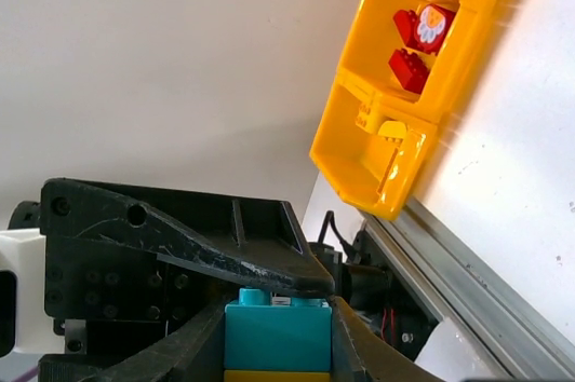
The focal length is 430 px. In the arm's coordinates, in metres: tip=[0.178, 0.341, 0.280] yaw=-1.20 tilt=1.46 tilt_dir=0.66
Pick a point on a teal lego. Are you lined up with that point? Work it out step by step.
Teal lego: pixel (269, 338)
Where the gripper would land, going straight down: right of the image
Offset right in the image ≈ 0.019 m, after correcting for the viewing angle (in raw pixels, the point is left of the landing spot)
Offset up in the image ≈ -0.015 m
Image right, in the arm's axes = (cos(yaw), sin(yaw)) = (cos(-1.20), sin(-1.20)) = (0.362, -0.932)
Image up, in the arm's axes = (-sin(yaw), cos(yaw)) = (0.932, 0.362)
Move = offset right * image right + offset up * image up = 0.019 * (0.362, -0.932) + (-0.015) * (0.932, 0.362) = (-0.007, -0.023) m
Goal = tip + move = (0.178, 0.341) + (-0.007, -0.023) = (0.171, 0.318) m
Length of the move = sqrt((-0.007)^2 + (-0.023)^2) = 0.024 m
Lined up (within 0.02 m)? 0.024 >= 0.02, so no
